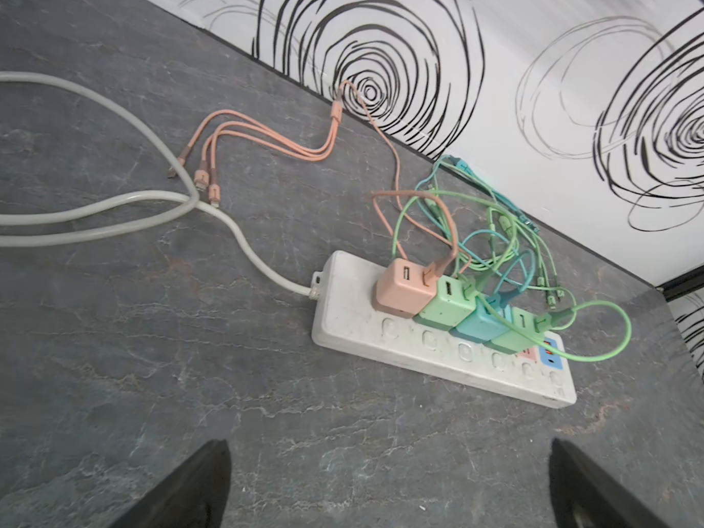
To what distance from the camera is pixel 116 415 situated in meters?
0.23

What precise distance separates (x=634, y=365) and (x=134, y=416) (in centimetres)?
63.2

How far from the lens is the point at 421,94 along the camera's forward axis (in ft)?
1.61

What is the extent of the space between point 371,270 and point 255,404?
0.14 meters

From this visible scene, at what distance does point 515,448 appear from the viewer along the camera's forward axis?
0.33 metres

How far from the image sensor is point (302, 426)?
0.863 ft

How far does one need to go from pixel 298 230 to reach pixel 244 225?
5.0 centimetres

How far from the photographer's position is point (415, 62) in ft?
1.52

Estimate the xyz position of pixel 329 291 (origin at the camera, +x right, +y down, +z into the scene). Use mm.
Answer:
(-16, 22, 292)

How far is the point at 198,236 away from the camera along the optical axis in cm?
30.2

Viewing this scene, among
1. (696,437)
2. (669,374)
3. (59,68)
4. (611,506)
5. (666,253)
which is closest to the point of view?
(611,506)

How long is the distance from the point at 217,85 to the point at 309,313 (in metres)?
0.26

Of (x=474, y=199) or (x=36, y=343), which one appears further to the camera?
(x=474, y=199)

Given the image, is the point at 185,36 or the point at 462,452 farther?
the point at 185,36

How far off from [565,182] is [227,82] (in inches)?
21.07

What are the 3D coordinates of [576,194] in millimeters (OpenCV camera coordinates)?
(401, -116, 567)

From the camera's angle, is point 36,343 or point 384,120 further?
point 384,120

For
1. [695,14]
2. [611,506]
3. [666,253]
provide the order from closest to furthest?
[611,506] < [695,14] < [666,253]

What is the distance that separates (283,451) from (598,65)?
55.9 centimetres

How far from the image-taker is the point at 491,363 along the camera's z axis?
32.9 centimetres

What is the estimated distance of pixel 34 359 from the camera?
0.22 meters

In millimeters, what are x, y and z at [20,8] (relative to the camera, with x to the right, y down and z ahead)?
(-290, -213, 338)

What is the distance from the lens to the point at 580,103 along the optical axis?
46.0cm
